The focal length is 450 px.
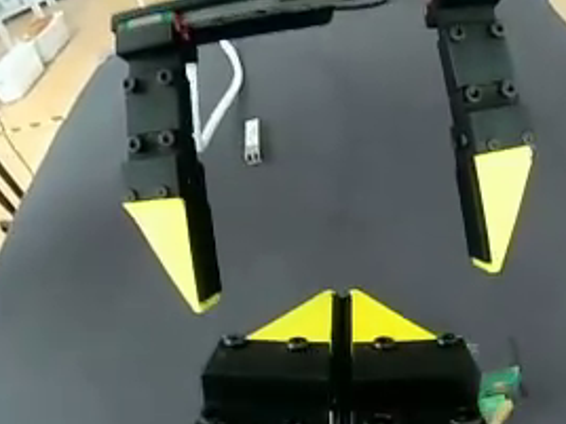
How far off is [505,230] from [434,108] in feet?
0.970

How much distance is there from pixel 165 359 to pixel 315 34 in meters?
0.417

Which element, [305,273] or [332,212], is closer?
[305,273]

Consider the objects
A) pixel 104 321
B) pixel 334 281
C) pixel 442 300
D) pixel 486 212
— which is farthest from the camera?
pixel 104 321

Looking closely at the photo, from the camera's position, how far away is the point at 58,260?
409 millimetres

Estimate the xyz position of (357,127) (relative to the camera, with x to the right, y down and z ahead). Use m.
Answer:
(0.069, -0.078, 0.405)

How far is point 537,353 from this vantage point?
23.4cm

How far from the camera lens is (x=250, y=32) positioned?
0.510 feet

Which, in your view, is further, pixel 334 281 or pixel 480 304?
pixel 334 281

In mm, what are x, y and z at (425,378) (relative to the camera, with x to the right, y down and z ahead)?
(24, 31, 74)

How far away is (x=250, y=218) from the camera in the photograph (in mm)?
374

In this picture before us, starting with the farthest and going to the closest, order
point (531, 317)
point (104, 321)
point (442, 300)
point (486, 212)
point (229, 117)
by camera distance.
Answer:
point (229, 117)
point (104, 321)
point (442, 300)
point (531, 317)
point (486, 212)

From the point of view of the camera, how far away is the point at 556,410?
20.9cm

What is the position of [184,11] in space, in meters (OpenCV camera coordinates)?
(-0.036, -0.068, 0.141)

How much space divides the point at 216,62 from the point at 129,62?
1.408 ft

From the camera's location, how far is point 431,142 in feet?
1.206

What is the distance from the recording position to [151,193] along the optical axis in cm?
14.0

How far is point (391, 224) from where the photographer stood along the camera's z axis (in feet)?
1.083

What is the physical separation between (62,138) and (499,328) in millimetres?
555

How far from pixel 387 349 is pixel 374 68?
1.370 ft

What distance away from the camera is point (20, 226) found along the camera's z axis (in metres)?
0.461

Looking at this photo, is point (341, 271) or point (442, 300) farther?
point (341, 271)

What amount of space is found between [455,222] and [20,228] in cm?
46.0
